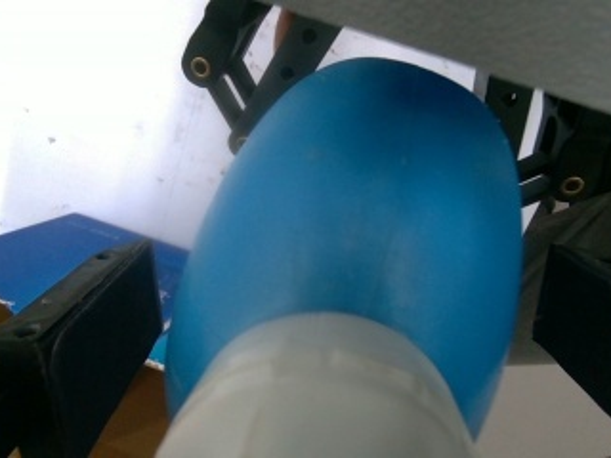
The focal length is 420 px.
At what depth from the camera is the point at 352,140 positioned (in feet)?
0.26

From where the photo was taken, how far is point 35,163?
37.1 centimetres

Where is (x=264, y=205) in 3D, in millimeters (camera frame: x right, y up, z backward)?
(-8, 4, -76)

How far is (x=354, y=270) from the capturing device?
69mm

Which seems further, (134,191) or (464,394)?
(134,191)

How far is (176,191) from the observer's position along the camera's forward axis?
368 millimetres

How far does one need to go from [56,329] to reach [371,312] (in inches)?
1.98

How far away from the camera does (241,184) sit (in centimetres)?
8.3

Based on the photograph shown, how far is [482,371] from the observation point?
0.07m

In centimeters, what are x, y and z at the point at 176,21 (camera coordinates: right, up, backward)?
(-10.4, 16.7, -33.2)

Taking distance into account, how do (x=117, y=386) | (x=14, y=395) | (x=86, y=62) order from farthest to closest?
(x=86, y=62)
(x=117, y=386)
(x=14, y=395)

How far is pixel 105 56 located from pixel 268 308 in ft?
1.16

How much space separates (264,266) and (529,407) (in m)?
0.59

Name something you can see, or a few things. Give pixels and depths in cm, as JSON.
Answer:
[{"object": "box", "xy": [42, 258], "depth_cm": 28.0}, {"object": "bottle", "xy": [358, 218], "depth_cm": 7.2}]

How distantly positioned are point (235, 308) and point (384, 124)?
45mm

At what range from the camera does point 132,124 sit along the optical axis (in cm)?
35.6

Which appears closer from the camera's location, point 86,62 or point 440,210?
point 440,210

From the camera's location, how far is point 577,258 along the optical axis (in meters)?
0.09
